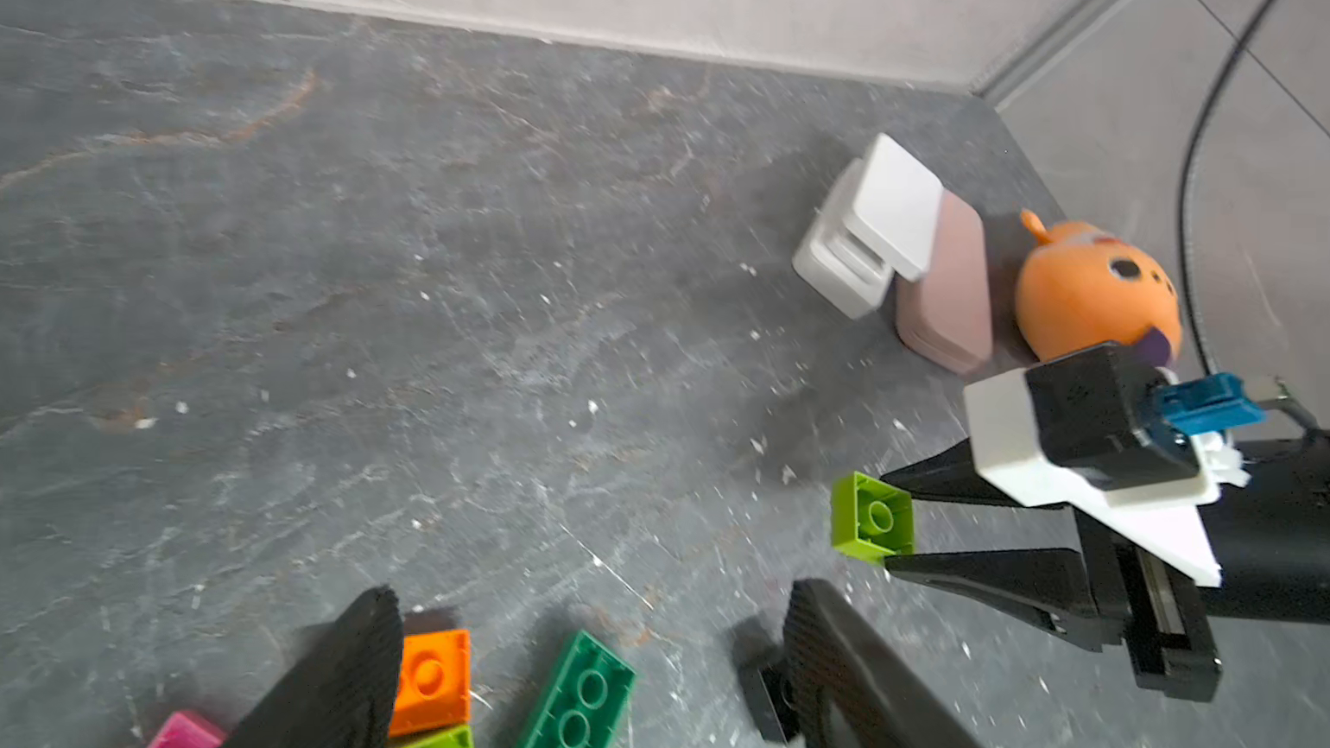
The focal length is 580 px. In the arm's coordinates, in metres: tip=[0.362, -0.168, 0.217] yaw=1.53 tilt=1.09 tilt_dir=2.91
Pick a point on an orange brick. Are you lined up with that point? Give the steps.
Orange brick: at (428, 678)
Spot straight below the gripper: (444, 676)
Gap right in the picture ≈ -0.007 m
Gap up in the picture ≈ -0.001 m
Picture right, in the arm's axes = (cos(yaw), sin(yaw)) = (cos(1.53), sin(1.53)) = (0.041, 0.999)
Picture up, in the arm's axes = (-sin(yaw), cos(yaw)) = (-0.999, 0.041)
Move = gap right * picture right + gap up * picture up = -0.007 * (0.041, 0.999) + (-0.001) * (-0.999, 0.041) = (0.001, -0.007) m
New position = tip + move = (0.362, -0.168) + (0.001, -0.007) = (0.363, -0.175) m
Distance to move = sqrt(0.001^2 + (-0.007)^2) = 0.007 m
Lined up (within 0.02 m)? 0.007 < 0.02, so yes
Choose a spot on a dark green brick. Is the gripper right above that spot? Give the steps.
Dark green brick: at (569, 728)
Spot straight below the gripper: (444, 676)
Gap right in the picture ≈ 0.055 m
Gap up in the picture ≈ -0.018 m
Picture right, in the arm's axes = (cos(yaw), sin(yaw)) = (cos(1.53), sin(1.53)) = (0.041, 0.999)
Picture up, in the arm's axes = (-sin(yaw), cos(yaw)) = (-0.999, 0.041)
Move = gap right * picture right + gap up * picture up = 0.055 * (0.041, 0.999) + (-0.018) * (-0.999, 0.041) = (0.020, 0.054) m
New position = tip + move = (0.362, -0.168) + (0.020, 0.054) = (0.382, -0.114) m
Distance to move = sqrt(0.020^2 + 0.054^2) = 0.058 m
Lined up (within 0.02 m)? 0.058 >= 0.02, so no
